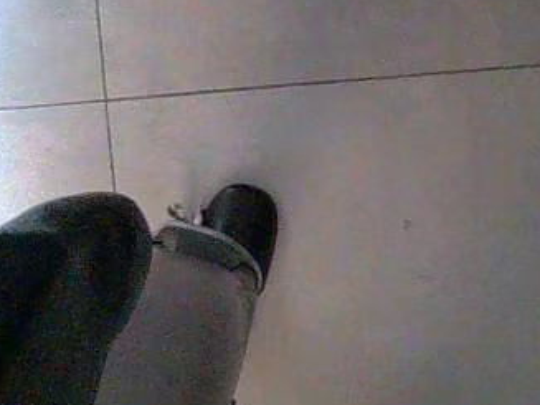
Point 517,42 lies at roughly 59.9 cm from the camera.
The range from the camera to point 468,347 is 62.9 cm.
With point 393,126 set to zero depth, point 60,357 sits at -53.6 cm.
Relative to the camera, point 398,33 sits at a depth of 60.1 cm.
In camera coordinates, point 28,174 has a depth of 62.7 cm.
